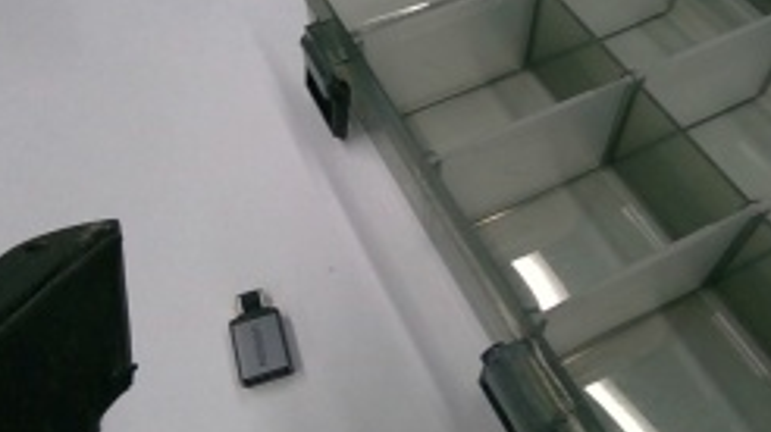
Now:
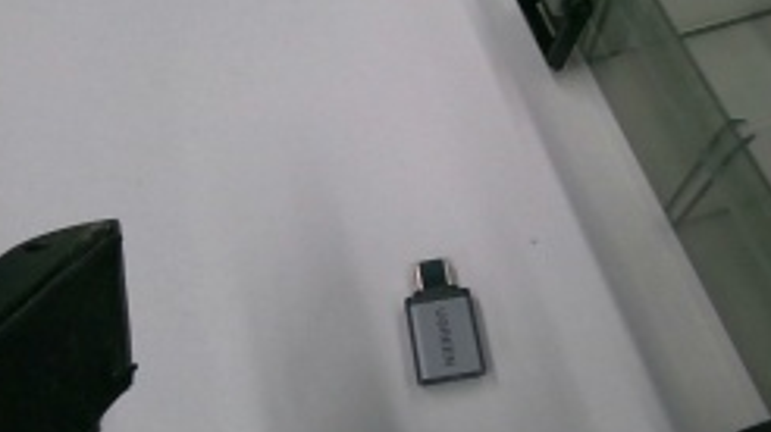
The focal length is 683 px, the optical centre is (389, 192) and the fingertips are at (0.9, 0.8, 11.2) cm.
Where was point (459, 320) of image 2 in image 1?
[269, 332]
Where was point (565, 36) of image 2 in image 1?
[337, 113]
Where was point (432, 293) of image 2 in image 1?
[250, 314]
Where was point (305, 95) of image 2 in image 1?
[150, 180]
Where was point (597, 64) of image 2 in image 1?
[371, 131]
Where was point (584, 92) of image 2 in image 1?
[366, 153]
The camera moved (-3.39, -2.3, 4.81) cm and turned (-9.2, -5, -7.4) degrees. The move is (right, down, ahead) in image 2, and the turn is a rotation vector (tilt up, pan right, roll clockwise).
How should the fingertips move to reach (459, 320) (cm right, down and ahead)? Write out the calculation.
Same point in image 1: (269, 332)
Lens distortion: small
Without the rotation = (269, 332) rotated by (9.2, 5, 7.4) degrees = (322, 207)
Disparity in x = 322 - 459 = -137 px
Pixels from centre = 322 - 389 = -67 px
Depth = (focal length * move right - pixels from centre * move ahead) / disparity = (683 * (-3.39) - (-67) * 4.81) / (-137) = (-2315.37 - (-322.27)) / (-137) = -1993.1 / (-137) = 14.5 cm
Right of the camera = (x - centre x) * depth / focal length = (459 - 389) * 14.5 / 683 = 1.5 cm
Down from the camera = (y - centre y) * depth / focal length = (320 - 192) * 14.5 / 683 = 2.7 cm
From the fingertips = (right, down, depth) - fingertips = (1.5, 2.7, 14.5) - (0.9, 0.8, 11.2) = (0.6, 1.9, 3.3) cm
Between the fingers? no
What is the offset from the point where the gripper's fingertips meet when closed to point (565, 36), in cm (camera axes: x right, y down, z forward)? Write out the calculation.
Same point in image 1: (337, 113)
Lens distortion: small
Without the rotation = (337, 113) rotated by (9.2, 5, 7.4) degrees = (414, -3)
Disparity in x = 414 - 565 = -151 px
Pixels from centre = 414 - 389 = 25 px
Depth = (focal length * move right - pixels from centre * move ahead) / disparity = (683 * (-3.39) - 25 * 4.81) / (-151) = (-2315.37 - 120.25) / (-151) = -2435.62 / (-151) = 16.1 cm
Right of the camera = (x - centre x) * depth / focal length = (565 - 389) * 16.1 / 683 = 4.1 cm
Down from the camera = (y - centre y) * depth / focal length = (36 - 192) * 16.1 / 683 = -3.7 cm
From the fingertips = (right, down, depth) - fingertips = (4.1, -3.7, 16.1) - (0.9, 0.8, 11.2) = (3.2, -4.5, 4.9) cm
Between the fingers? no
